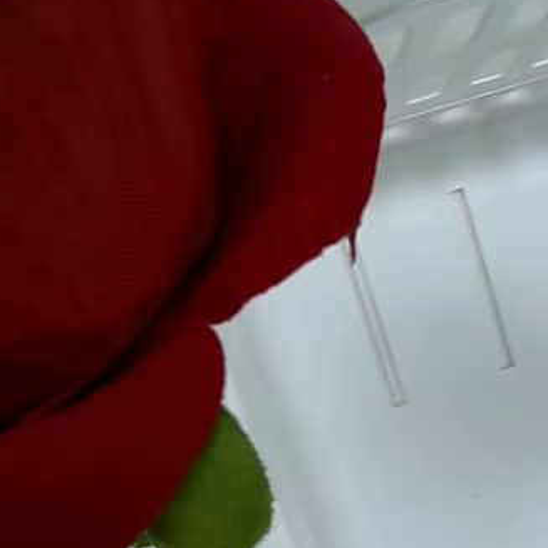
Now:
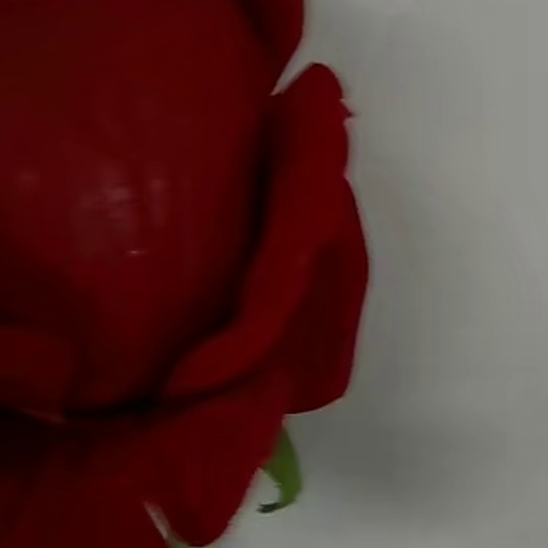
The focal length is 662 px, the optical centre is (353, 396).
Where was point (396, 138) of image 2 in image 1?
out of view
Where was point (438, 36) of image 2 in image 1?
out of view
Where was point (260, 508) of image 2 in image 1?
out of view
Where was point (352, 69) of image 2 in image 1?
out of view
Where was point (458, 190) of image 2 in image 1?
out of view
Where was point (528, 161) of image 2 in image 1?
out of view
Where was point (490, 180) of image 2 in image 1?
out of view
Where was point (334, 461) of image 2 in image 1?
out of view
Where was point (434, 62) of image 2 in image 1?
out of view
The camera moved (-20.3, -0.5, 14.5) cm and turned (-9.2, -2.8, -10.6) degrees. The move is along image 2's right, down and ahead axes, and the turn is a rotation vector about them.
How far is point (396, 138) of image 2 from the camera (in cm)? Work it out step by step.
Match in image 1: out of view, so can't triangulate
Depth ≈ 11.1 cm
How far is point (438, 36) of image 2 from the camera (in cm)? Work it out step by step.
Match in image 1: out of view, so can't triangulate
Depth ≈ 10.6 cm
